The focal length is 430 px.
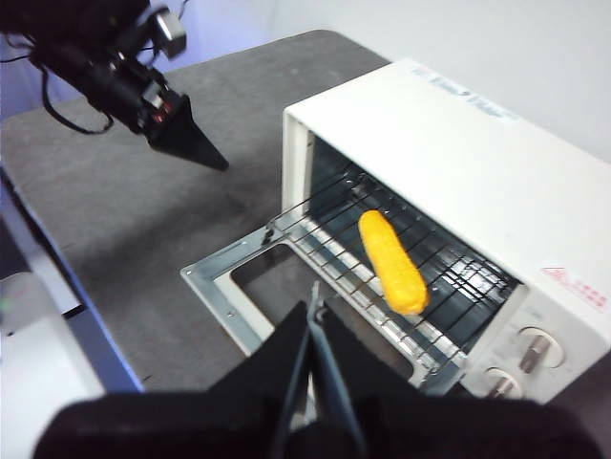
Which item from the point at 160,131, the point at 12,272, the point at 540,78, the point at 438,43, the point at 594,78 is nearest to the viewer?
the point at 160,131

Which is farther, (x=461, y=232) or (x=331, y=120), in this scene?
(x=331, y=120)

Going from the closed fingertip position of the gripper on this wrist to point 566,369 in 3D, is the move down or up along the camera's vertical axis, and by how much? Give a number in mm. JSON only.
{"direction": "down", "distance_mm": 85}

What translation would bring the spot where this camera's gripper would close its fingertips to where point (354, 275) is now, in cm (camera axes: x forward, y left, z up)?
(38.1, -5.0, -3.2)

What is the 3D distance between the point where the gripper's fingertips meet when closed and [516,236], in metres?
0.285

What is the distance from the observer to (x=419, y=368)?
46.0 centimetres

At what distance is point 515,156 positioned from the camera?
43.5 cm

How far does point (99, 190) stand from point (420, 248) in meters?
0.465

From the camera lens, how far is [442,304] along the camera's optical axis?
0.457 metres

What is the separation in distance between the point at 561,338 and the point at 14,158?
75.5 centimetres

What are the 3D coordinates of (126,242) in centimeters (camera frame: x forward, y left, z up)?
(57.3, 24.8, -1.9)

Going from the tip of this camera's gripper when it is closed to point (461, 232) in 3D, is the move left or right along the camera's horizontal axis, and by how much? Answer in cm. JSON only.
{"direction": "right", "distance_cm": 12.4}

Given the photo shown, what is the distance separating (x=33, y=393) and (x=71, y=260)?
0.541ft

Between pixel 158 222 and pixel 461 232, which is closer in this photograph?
pixel 461 232

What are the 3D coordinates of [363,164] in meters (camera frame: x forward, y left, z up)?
(0.415, -0.048, 0.061)

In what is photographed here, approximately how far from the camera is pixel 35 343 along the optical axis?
0.482m

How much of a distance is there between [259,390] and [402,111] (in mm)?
442

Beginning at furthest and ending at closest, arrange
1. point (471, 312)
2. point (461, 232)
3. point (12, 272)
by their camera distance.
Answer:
point (12, 272) > point (471, 312) > point (461, 232)

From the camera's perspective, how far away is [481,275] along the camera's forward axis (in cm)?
52.1

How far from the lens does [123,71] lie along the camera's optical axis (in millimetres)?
398

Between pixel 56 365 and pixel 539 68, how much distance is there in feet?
2.759

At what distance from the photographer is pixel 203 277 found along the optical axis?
495 mm

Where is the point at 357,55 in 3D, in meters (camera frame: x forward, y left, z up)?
(0.993, -0.102, 0.395)

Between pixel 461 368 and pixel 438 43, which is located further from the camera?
pixel 438 43

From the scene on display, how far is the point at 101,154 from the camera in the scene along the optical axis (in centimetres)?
68.7

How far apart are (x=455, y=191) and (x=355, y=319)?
0.701 ft

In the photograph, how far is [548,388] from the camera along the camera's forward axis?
36.3 centimetres
